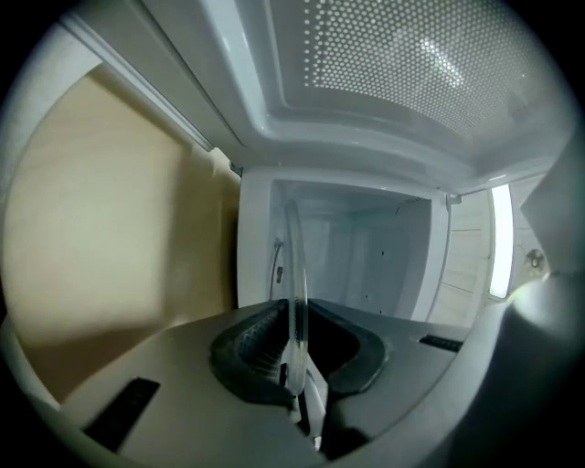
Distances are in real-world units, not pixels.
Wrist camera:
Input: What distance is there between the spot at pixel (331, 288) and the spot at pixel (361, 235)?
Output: About 18.4 centimetres apart.
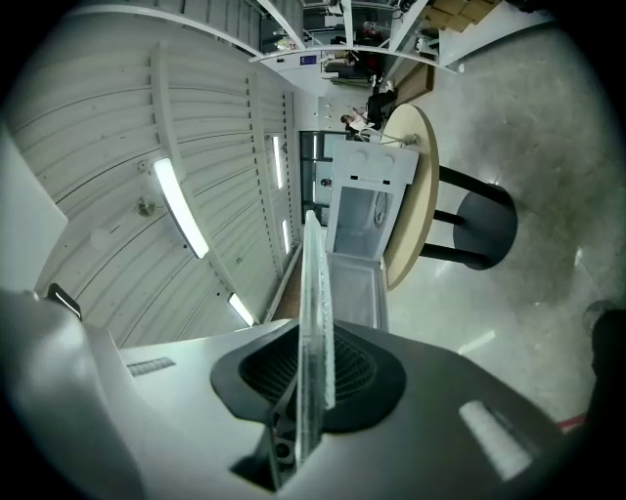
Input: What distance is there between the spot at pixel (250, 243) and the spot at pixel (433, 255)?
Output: About 363.1 centimetres apart.
